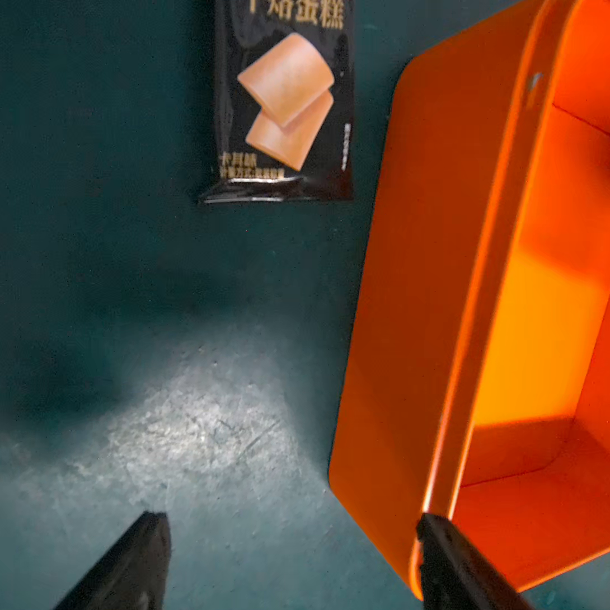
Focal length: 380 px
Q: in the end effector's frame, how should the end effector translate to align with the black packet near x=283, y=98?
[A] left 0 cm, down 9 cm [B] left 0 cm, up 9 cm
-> B
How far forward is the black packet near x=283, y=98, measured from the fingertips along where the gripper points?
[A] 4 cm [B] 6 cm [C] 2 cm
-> B
